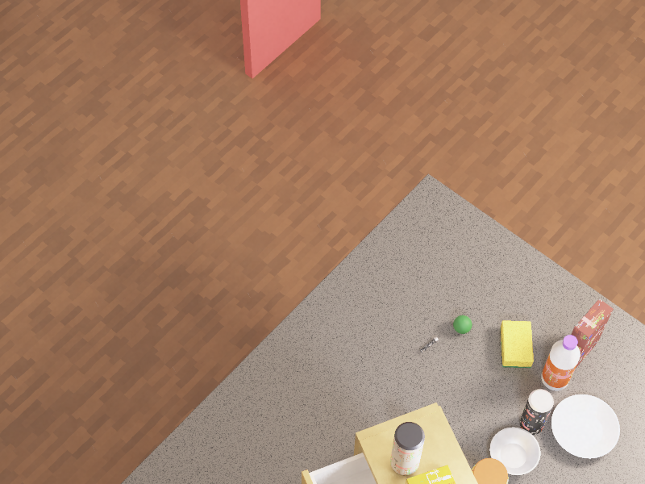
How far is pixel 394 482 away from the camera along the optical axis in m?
2.215

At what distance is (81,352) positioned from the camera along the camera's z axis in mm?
3468

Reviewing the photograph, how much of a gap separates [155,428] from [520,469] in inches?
45.49

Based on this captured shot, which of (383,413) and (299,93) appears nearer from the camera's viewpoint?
(383,413)

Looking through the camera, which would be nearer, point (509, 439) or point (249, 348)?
point (509, 439)

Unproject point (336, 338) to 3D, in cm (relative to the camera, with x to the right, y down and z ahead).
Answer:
(3.2, 21.9, 277.6)

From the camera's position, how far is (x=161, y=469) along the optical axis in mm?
2612

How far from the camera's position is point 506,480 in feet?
8.041

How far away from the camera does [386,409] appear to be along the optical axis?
8.820 ft

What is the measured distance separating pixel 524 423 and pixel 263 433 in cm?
56.6

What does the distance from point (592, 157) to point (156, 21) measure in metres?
1.507

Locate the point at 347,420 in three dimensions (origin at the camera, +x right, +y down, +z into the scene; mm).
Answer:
(54, 392, 2674)

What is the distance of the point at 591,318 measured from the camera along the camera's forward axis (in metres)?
2.618

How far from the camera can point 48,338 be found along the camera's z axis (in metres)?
3.490

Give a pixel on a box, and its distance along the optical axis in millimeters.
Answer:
(591, 327), 2606 millimeters

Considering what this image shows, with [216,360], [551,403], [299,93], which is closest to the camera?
[551,403]

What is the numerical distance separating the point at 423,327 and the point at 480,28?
161.7 centimetres

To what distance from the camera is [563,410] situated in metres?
2.675
